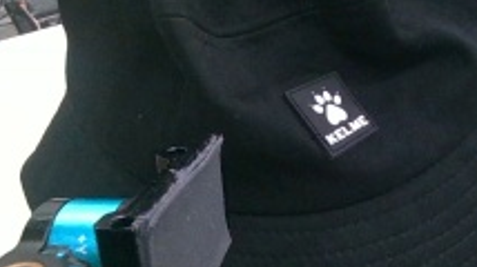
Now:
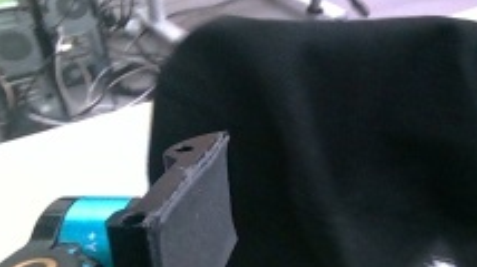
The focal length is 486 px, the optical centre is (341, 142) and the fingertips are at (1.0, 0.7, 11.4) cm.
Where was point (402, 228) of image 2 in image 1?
[295, 63]
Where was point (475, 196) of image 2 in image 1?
[365, 30]
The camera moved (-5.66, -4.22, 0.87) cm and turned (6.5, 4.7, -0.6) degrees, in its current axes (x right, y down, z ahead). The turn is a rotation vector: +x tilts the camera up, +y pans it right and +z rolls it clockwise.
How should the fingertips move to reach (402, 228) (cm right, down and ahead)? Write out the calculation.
Match in image 1: (295, 63)
Lens distortion: small
Without the rotation = (295, 63) rotated by (-6.5, -4.7, 0.6) degrees = (256, 118)
Shift in x = 256 - 402 = -146 px
Pixels from centre = 256 - 341 = -85 px
Depth = (focal length * move right - pixels from centre * move ahead) / shift = (486 * (-5.66) - (-85) * 0.87) / (-146) = (-2750.76 - (-73.95)) / (-146) = -2676.81 / (-146) = 18.3 cm
Right of the camera = (x - centre x) * depth / focal length = (402 - 341) * 18.3 / 486 = 2.3 cm
Down from the camera = (y - centre y) * depth / focal length = (228 - 142) * 18.3 / 486 = 3.2 cm
Offset = (right, down, depth) - fingertips = (2.3, 3.2, 18.3) - (1.0, 0.7, 11.4) = (1.3, 2.5, 6.9) cm
Between the fingers? no
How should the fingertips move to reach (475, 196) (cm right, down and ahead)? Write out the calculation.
Match in image 1: (365, 30)
Lens distortion: small
Without the rotation = (365, 30) rotated by (-6.5, -4.7, 0.6) degrees = (326, 87)
Shift in x = 326 - 475 = -149 px
Pixels from centre = 326 - 341 = -15 px
Depth = (focal length * move right - pixels from centre * move ahead) / shift = (486 * (-5.66) - (-15) * 0.87) / (-149) = (-2750.76 - (-13.05)) / (-149) = -2737.71 / (-149) = 18.4 cm
Right of the camera = (x - centre x) * depth / focal length = (475 - 341) * 18.4 / 486 = 5.1 cm
Down from the camera = (y - centre y) * depth / focal length = (196 - 142) * 18.4 / 486 = 2.0 cm
Offset = (right, down, depth) - fingertips = (5.1, 2.0, 18.4) - (1.0, 0.7, 11.4) = (4.1, 1.3, 7.0) cm
Between the fingers? no
